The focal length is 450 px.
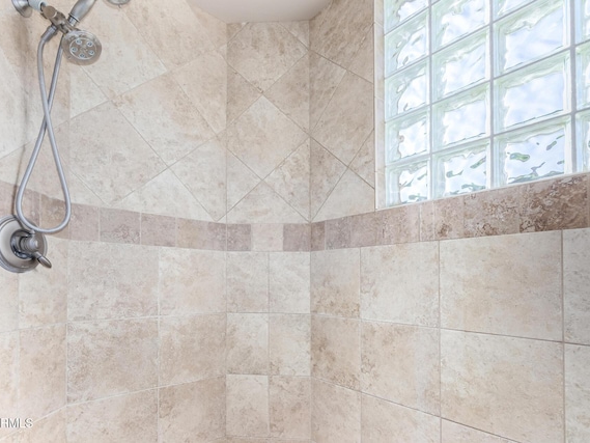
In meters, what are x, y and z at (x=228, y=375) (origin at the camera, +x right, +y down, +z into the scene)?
(-0.30, 0.69, 2.02)

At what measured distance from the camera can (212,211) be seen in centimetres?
201

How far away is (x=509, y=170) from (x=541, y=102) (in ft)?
0.64

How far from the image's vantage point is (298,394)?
6.57ft

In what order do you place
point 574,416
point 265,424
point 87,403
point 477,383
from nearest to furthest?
point 574,416 < point 477,383 < point 87,403 < point 265,424

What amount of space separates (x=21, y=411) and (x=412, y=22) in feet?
5.83

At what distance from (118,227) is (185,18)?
983 millimetres

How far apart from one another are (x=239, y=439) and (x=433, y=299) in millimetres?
1155

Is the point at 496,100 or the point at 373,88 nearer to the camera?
the point at 496,100

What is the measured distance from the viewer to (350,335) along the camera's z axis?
1.78 metres

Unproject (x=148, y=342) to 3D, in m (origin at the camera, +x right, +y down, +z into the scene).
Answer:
(-0.57, 0.47, 1.75)

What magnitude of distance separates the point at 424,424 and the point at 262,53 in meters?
1.69

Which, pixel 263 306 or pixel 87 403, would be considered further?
pixel 263 306

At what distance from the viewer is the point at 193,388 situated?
6.19 feet

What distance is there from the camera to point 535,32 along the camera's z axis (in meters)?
1.23

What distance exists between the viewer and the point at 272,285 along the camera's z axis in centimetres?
203

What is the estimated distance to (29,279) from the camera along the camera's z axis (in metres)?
1.34

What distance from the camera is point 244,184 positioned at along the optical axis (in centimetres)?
208

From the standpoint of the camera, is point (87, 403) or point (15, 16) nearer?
point (15, 16)

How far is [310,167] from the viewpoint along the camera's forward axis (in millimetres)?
2071

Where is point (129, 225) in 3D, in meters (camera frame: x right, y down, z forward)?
(-0.63, 0.02, 1.72)

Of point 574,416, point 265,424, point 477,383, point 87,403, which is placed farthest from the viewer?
point 265,424

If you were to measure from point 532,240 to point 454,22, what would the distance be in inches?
29.9
